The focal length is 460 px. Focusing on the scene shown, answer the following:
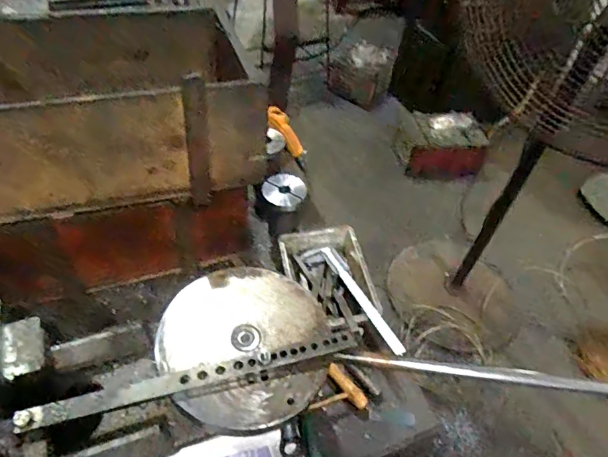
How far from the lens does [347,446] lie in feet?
1.895

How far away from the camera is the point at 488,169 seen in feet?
6.703

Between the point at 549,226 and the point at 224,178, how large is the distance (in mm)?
1558

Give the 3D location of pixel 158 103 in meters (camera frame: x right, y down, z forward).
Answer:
(-0.159, -0.137, 0.499)

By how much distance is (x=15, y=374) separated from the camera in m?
0.455

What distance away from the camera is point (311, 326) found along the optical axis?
52.8 cm

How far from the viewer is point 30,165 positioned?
1.665 ft

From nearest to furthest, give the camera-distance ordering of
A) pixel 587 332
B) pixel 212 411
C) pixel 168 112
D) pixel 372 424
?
pixel 212 411 → pixel 168 112 → pixel 372 424 → pixel 587 332

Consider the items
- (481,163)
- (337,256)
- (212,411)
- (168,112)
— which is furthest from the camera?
(481,163)

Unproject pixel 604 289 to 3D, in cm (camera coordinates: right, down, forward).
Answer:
(108.7, 22.2, 165.3)

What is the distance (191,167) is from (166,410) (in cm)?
27.9

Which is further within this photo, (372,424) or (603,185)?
(603,185)

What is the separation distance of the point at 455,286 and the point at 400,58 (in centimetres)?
131.0

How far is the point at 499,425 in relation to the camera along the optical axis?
133.5 cm

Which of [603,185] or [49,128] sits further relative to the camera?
[603,185]

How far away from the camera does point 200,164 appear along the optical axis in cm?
56.6

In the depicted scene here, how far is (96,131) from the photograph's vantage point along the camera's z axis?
0.503 m

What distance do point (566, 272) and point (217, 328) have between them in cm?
160.9

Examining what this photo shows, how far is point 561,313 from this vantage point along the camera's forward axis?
1.648 metres

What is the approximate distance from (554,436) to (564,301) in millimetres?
465

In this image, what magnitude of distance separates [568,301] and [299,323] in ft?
4.891

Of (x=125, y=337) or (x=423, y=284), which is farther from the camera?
(x=423, y=284)

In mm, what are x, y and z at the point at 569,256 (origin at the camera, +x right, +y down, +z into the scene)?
(1004, 104, 1729)
